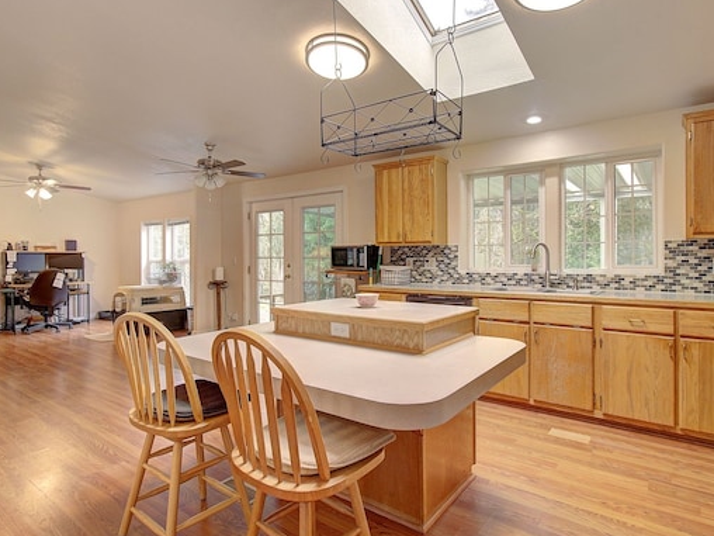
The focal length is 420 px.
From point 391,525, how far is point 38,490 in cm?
174

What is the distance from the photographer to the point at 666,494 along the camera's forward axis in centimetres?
211

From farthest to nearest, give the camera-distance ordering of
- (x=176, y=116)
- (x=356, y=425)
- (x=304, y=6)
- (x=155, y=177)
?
(x=155, y=177) > (x=176, y=116) > (x=304, y=6) > (x=356, y=425)

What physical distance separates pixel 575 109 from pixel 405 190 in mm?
1516

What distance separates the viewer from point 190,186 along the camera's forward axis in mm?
6312

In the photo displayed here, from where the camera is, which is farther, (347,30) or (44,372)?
(44,372)

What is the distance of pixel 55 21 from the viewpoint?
2.49 meters

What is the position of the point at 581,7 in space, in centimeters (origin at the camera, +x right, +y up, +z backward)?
(108, 126, -205)

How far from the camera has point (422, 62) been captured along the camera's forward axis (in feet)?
9.39

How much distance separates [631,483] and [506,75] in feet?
8.11

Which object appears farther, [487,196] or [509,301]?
[487,196]

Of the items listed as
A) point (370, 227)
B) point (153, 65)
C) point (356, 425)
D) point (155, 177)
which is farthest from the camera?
point (155, 177)

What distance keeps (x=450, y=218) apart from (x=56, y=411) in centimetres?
361

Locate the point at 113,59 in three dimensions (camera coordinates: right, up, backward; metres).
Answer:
(-1.70, 1.45, -2.86)

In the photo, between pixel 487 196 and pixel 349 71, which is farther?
pixel 487 196

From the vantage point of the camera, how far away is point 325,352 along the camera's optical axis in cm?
172

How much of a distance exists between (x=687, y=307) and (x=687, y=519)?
1.25 meters

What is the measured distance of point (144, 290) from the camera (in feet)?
19.2

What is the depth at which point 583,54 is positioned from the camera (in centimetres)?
243

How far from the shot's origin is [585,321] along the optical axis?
2.96m

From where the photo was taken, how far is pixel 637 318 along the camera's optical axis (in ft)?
9.14

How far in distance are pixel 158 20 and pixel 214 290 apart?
13.9 feet

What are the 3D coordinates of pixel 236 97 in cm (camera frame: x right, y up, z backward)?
(-97, 136, -333)
